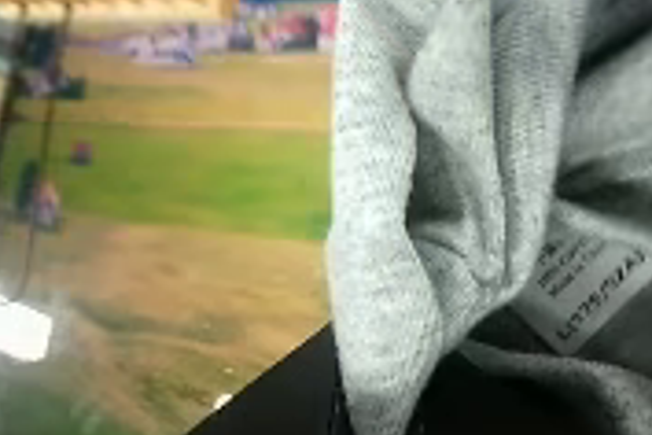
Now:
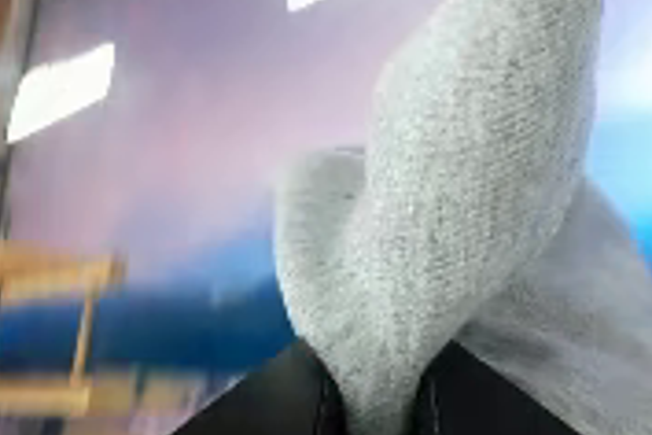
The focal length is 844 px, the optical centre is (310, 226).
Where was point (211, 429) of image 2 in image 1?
on the gripper
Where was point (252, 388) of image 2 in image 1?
on the gripper
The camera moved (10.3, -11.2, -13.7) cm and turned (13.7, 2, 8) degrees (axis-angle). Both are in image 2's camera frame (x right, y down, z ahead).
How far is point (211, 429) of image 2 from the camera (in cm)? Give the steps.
Same point in image 1: it moves with the camera, so can't triangulate
Depth ≈ 12.0 cm
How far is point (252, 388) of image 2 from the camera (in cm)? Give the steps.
Same point in image 1: it moves with the camera, so can't triangulate
Depth ≈ 13.2 cm
